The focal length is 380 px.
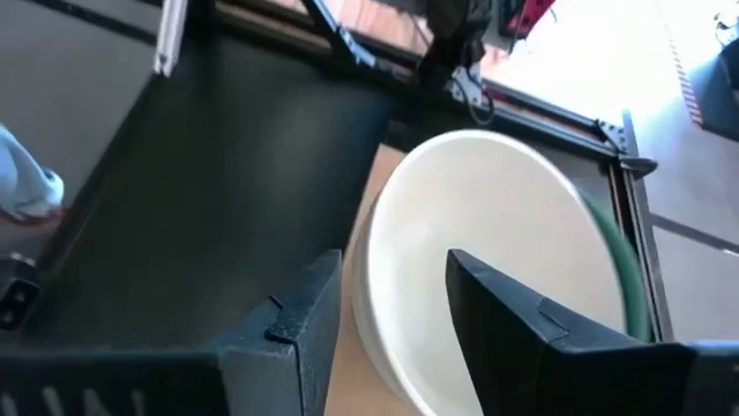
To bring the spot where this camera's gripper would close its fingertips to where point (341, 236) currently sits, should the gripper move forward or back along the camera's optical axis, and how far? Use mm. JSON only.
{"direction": "forward", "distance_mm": 354}

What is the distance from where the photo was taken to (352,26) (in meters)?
0.64

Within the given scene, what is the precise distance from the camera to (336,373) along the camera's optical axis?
0.26m

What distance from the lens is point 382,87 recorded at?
59.9 cm

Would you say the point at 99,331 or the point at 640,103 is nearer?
the point at 99,331

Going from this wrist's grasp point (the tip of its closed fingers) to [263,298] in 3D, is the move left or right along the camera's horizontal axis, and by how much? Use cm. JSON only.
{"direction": "left", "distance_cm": 12.2}

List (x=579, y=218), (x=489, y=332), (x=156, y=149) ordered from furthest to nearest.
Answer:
(x=156, y=149)
(x=579, y=218)
(x=489, y=332)

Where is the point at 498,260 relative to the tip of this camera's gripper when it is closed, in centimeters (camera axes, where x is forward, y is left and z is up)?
(14.1, -7.5, -1.5)

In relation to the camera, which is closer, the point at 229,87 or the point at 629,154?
the point at 229,87

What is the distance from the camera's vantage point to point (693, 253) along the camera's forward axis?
1837 millimetres

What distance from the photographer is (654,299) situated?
54.6 centimetres

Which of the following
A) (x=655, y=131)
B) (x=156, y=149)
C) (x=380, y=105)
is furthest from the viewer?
(x=655, y=131)

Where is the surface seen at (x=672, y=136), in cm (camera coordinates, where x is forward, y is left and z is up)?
(225.3, -183.2, 43.5)

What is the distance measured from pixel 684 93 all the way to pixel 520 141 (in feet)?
8.40

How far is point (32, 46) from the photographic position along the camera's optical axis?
0.47m

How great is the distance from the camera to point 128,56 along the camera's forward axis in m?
0.50

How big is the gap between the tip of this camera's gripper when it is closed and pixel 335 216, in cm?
36.7

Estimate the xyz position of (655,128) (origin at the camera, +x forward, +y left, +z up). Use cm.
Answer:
(224.0, -171.6, 48.1)

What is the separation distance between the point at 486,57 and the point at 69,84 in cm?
66.9

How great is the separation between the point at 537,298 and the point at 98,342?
1.332 feet

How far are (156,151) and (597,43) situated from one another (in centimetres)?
277.5

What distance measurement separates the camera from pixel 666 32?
2640 millimetres

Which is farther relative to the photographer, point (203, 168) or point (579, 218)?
point (203, 168)

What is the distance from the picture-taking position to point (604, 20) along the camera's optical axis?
255.1cm

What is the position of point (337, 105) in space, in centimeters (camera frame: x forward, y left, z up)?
(55.6, 4.4, 15.2)

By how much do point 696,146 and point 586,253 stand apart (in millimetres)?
2801

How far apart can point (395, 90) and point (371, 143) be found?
0.393ft
